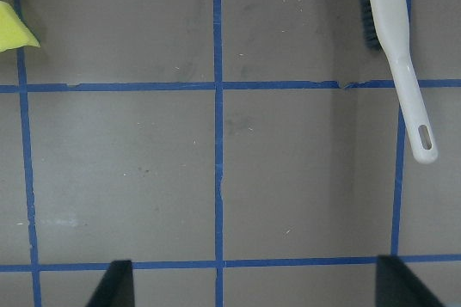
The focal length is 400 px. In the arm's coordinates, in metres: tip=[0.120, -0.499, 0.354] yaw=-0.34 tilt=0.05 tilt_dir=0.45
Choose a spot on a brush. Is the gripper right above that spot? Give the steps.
Brush: pixel (385, 19)
Spot straight below the gripper: (223, 150)
Error right in the image ≈ 0.184 m
Error up in the image ≈ 0.151 m
Image right, in the arm's axes = (cos(yaw), sin(yaw)) = (cos(-0.34), sin(-0.34)) = (0.943, -0.333)
Image up, in the arm's axes = (-sin(yaw), cos(yaw)) = (0.333, 0.943)
Move = error right × image right + error up × image up = 0.184 × (0.943, -0.333) + 0.151 × (0.333, 0.943) = (0.224, 0.081) m
New position = tip + move = (0.120, -0.499) + (0.224, 0.081) = (0.344, -0.418) m
Distance to move = √(0.224² + 0.081²) = 0.238 m
Lined up (within 0.02 m)? 0.238 ≥ 0.02, so no
